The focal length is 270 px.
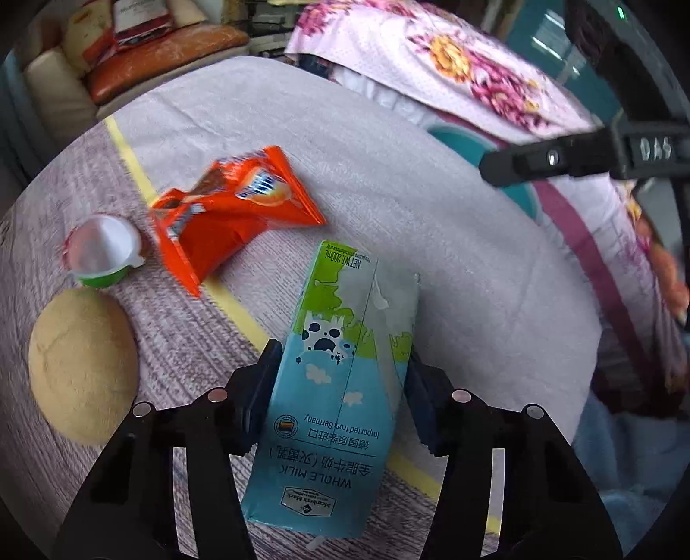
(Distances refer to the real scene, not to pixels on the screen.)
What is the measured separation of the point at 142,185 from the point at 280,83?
0.206 m

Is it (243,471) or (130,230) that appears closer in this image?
(243,471)

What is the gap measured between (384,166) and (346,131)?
0.181ft

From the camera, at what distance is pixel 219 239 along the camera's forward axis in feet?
0.410

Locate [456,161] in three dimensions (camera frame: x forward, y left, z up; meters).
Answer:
(0.230, -0.121, 0.121)

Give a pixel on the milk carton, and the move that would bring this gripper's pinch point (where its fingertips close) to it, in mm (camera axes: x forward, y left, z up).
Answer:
[345, 366], offset (-38, -3, 4)

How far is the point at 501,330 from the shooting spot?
15.7cm

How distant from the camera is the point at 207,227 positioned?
0.390 ft

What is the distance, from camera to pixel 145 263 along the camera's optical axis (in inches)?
5.34

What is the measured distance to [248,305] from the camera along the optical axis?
0.139 m

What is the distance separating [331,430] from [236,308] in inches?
3.36

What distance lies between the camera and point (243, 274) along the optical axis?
145mm

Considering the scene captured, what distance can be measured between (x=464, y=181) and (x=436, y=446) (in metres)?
0.229

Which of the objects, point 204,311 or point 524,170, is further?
point 204,311

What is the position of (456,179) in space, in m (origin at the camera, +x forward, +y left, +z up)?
(0.216, -0.111, 0.094)

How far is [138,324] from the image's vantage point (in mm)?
121

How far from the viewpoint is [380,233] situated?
17.2cm

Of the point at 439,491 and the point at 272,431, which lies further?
the point at 439,491
